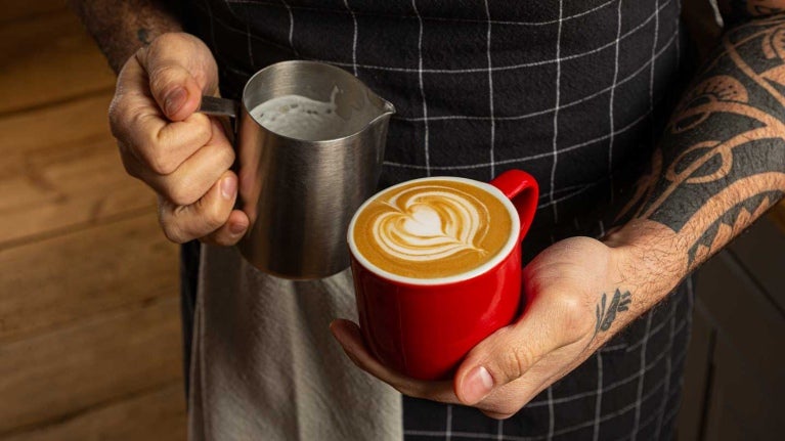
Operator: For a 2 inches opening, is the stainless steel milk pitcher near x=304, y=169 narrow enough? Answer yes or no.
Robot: no
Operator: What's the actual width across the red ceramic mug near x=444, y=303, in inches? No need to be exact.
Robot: ~4 inches
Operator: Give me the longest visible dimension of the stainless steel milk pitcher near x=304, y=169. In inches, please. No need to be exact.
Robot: ~5 inches
